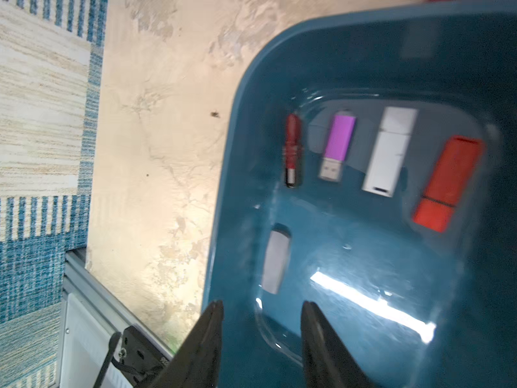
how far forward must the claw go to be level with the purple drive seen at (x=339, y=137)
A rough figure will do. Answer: 11 cm
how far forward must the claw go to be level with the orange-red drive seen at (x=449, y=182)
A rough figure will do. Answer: 7 cm
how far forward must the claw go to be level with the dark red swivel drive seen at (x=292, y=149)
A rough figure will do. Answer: 11 cm
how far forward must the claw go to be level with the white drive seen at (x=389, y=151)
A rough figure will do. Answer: 9 cm
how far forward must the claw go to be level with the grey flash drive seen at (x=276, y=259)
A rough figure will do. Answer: 9 cm
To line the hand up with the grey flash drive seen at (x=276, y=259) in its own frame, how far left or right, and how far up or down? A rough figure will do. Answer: right by 1 cm, down by 5 cm
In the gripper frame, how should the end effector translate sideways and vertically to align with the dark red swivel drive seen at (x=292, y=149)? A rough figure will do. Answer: right by 2 cm, up by 4 cm
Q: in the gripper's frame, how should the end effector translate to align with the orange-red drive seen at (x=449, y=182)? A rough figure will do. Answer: right by 12 cm, up by 3 cm
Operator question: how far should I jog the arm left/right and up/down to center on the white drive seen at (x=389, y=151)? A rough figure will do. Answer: right by 9 cm, up by 4 cm
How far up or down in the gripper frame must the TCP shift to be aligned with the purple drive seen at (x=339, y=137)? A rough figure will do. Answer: up by 5 cm
